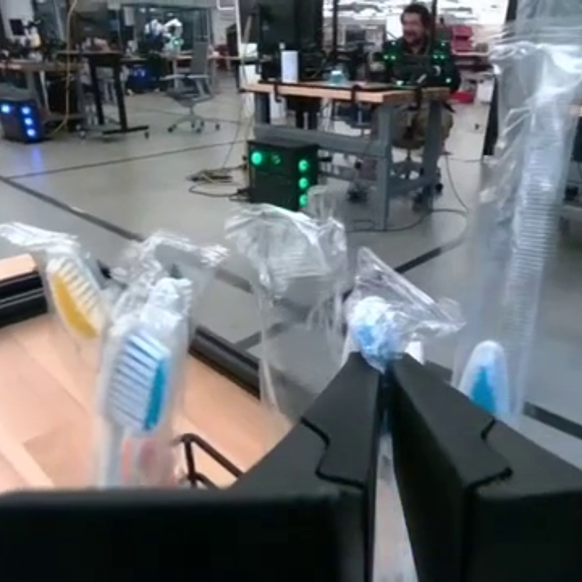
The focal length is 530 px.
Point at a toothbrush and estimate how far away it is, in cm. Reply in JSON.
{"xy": [133, 395], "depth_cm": 13.0}
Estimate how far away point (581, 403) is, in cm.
178.0
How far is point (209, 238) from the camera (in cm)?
315.7
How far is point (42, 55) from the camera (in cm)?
554.7
